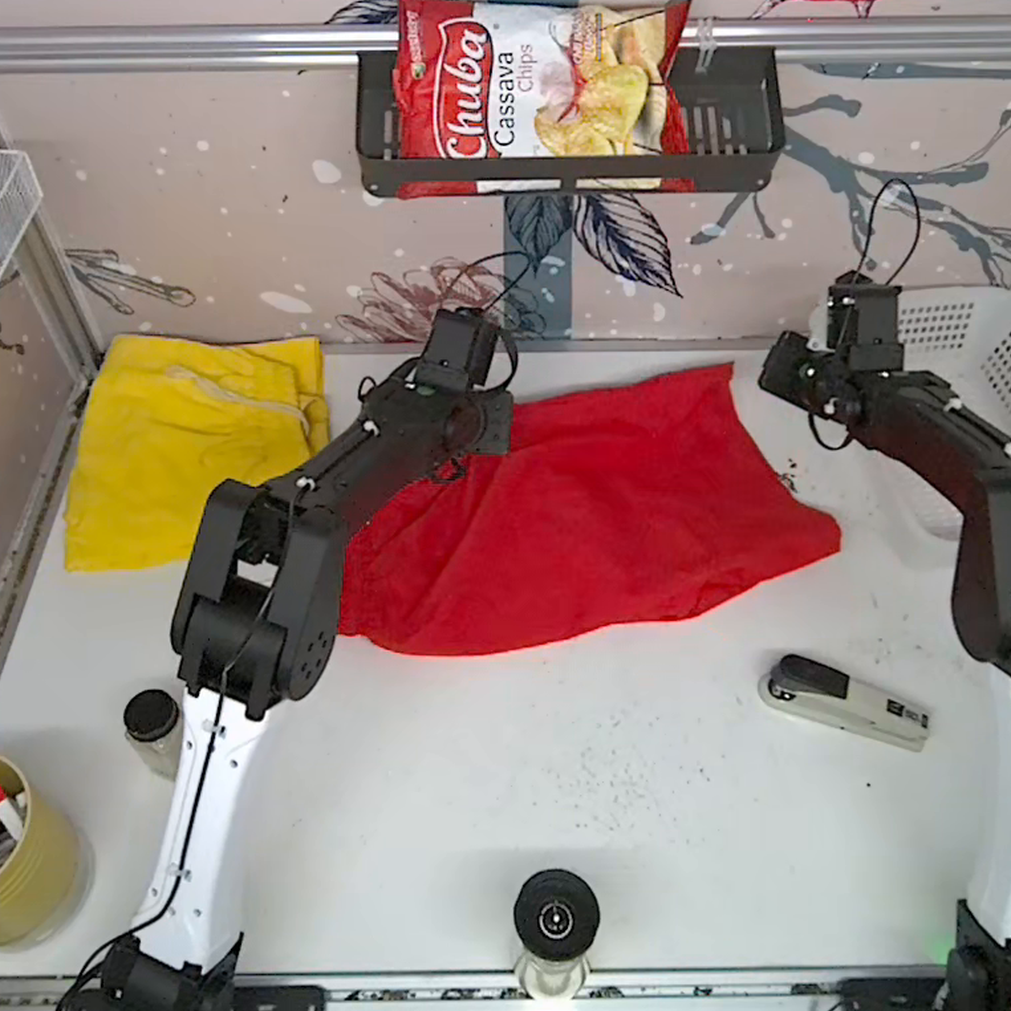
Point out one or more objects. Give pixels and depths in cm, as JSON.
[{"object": "red chips bag", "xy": [471, 77], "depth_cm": 90.3}]
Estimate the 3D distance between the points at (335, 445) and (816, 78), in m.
0.68
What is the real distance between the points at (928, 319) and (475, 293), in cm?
55.8
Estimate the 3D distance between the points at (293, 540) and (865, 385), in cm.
50.4
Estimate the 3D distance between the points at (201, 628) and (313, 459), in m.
0.14
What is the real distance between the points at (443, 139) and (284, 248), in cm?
34.9
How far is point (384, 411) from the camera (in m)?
0.78
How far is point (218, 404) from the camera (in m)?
1.14
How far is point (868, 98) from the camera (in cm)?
104.8
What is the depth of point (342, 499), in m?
0.66
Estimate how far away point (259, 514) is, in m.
0.63
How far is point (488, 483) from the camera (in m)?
1.03
